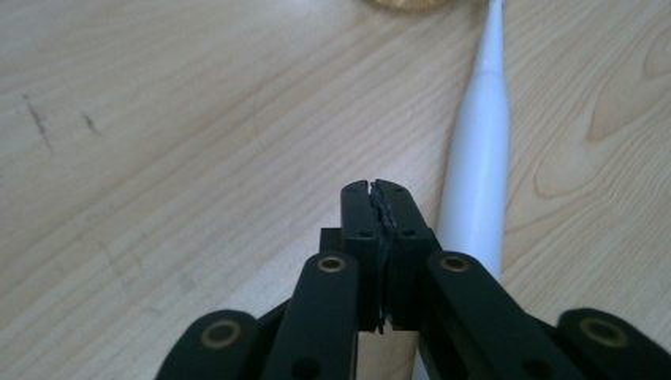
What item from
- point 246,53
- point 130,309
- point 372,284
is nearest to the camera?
point 372,284

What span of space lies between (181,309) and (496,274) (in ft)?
0.417

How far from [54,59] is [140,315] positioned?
0.505ft

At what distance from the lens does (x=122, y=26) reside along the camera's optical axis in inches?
7.80

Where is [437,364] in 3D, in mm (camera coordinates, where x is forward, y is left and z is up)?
(68, -20, -35)

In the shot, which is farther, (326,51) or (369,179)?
(326,51)

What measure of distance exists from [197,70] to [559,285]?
0.665 feet

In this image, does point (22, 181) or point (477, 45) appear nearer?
point (22, 181)

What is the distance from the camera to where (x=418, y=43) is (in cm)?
19.1

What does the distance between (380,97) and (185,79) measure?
0.342 ft

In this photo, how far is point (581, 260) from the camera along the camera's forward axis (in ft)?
0.478

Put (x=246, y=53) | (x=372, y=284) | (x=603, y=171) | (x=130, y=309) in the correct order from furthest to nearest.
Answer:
(x=246, y=53)
(x=603, y=171)
(x=130, y=309)
(x=372, y=284)

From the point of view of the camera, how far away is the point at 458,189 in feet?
0.476

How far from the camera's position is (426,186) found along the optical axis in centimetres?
15.9

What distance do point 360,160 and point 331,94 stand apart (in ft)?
0.135

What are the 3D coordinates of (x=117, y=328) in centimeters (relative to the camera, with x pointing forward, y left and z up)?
(13.8, 8.8, -5.6)

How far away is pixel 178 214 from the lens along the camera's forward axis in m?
0.155

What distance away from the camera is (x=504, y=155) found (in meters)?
0.150

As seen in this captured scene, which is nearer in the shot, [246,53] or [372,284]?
[372,284]

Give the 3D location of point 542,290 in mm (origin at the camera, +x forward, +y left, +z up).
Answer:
(141, -85, -41)

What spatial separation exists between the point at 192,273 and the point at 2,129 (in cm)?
13.0

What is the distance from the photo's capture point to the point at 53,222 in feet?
0.506

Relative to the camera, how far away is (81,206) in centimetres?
15.7
